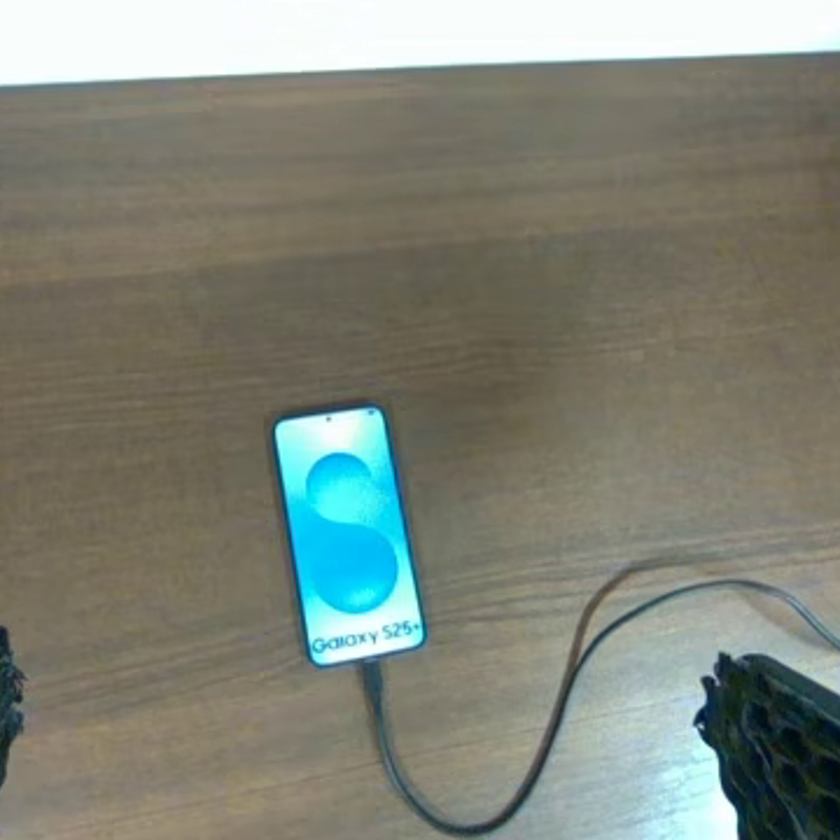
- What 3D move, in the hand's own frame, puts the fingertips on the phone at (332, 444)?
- left: 29mm, down: 160mm and forward: 369mm
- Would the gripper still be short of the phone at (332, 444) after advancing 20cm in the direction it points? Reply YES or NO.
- YES
